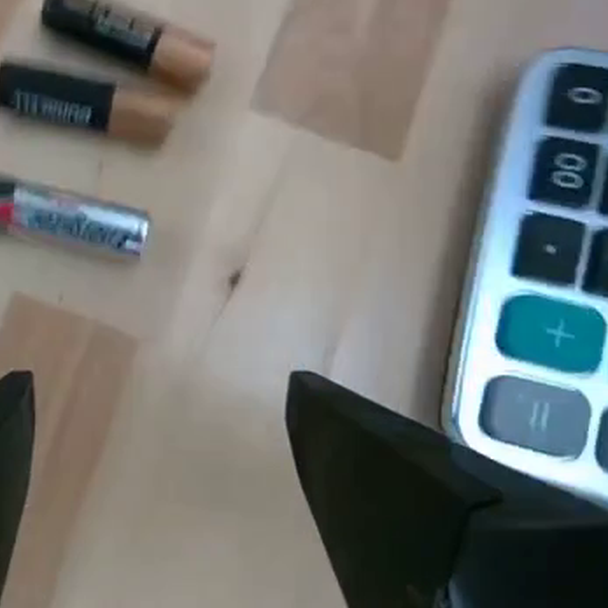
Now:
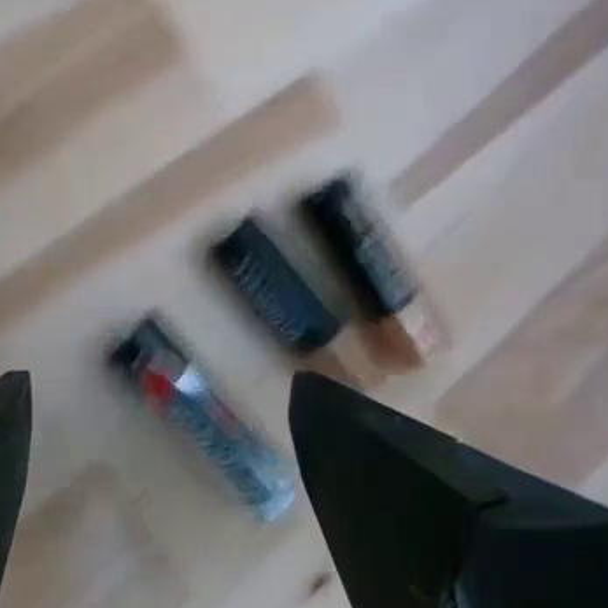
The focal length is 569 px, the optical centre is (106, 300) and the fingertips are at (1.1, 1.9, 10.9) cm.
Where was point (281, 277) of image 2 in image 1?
[51, 86]
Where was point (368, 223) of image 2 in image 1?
[91, 2]
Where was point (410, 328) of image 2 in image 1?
[175, 54]
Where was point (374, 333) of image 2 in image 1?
[153, 79]
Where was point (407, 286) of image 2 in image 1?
[150, 26]
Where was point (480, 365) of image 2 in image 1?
[277, 40]
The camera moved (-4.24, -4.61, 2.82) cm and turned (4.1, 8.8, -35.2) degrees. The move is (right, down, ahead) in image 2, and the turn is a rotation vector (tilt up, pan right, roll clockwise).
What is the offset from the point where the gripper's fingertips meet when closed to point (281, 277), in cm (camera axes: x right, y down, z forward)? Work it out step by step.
Match in image 1: (51, 86)
Lens distortion: small
Without the rotation = (51, 86) rotated by (-4.1, -8.8, 35.2) degrees = (90, 109)
Parallax in x = 90 - 281 = -191 px
Pixels from centre = 90 - 106 = -16 px
Depth = (focal length * move right - pixels from centre * move ahead) / parallax = (569 * (-4.24) - (-16) * 2.82) / (-191) = (-2412.56 - (-45.12)) / (-191) = -2367.44 / (-191) = 12.4 cm
Right of the camera = (x - centre x) * depth / focal length = (281 - 106) * 12.4 / 569 = 3.8 cm
Down from the camera = (y - centre y) * depth / focal length = (277 - 300) * 12.4 / 569 = -0.5 cm
Offset = (right, down, depth) - fingertips = (3.8, -0.5, 12.4) - (1.1, 1.9, 10.9) = (2.7, -2.4, 1.5) cm
Between the fingers? no
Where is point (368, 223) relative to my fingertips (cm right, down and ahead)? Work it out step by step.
Match in image 1: (91, 2)
Lens distortion: small
Without the rotation = (91, 2) rotated by (-4.1, -8.8, 35.2) degrees = (167, 70)
Parallax in x = 167 - 368 = -201 px
Pixels from centre = 167 - 106 = 61 px
Depth = (focal length * move right - pixels from centre * move ahead) / parallax = (569 * (-4.24) - 61 * 2.82) / (-201) = (-2412.56 - 172.02) / (-201) = -2584.58 / (-201) = 12.9 cm
Right of the camera = (x - centre x) * depth / focal length = (368 - 106) * 12.9 / 569 = 5.9 cm
Down from the camera = (y - centre y) * depth / focal length = (223 - 300) * 12.9 / 569 = -1.7 cm
Offset = (right, down, depth) - fingertips = (5.9, -1.7, 12.9) - (1.1, 1.9, 10.9) = (4.8, -3.6, 2.0) cm
Between the fingers? no
